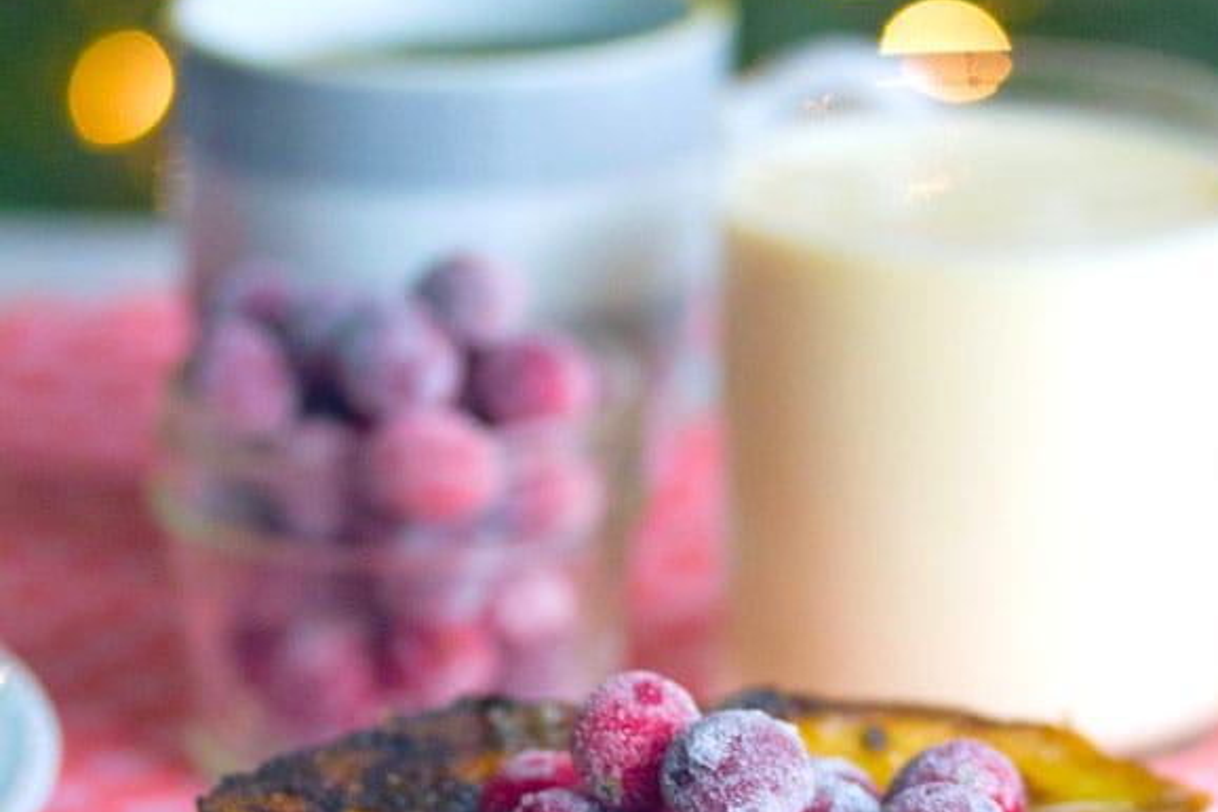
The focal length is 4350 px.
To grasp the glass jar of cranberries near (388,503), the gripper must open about 7.5cm.
